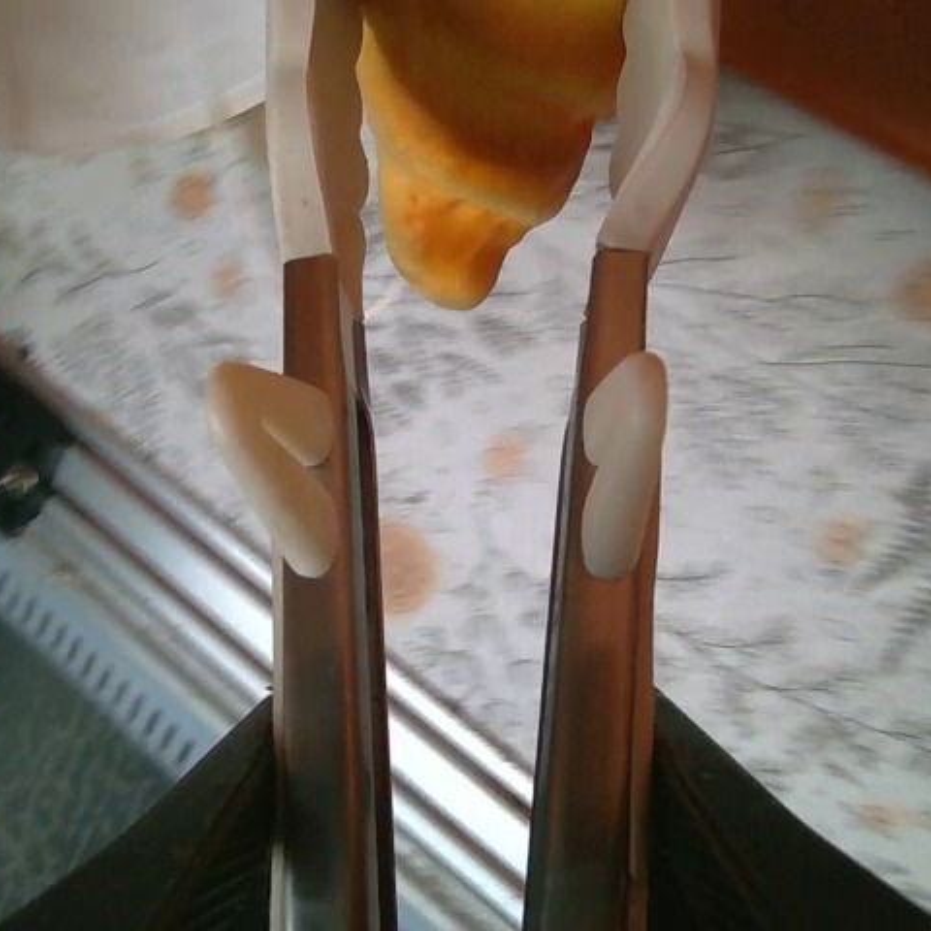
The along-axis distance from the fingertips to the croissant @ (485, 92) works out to 3 in.
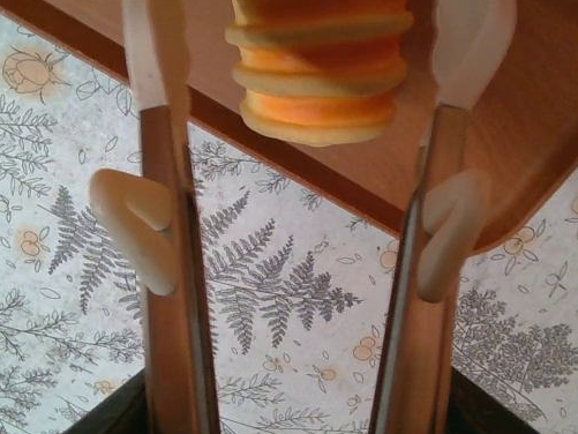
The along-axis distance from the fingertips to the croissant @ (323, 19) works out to 3 in.
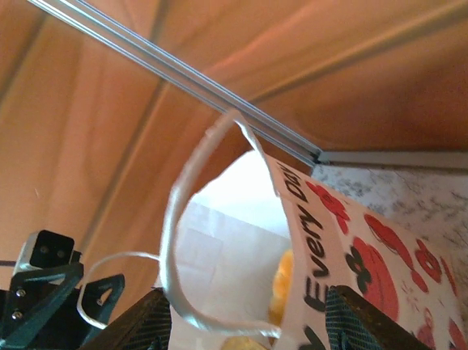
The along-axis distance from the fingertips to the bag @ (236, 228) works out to 8 in.
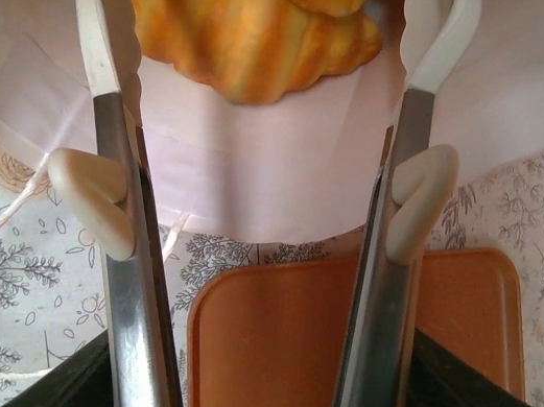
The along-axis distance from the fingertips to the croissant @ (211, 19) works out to 5 in.
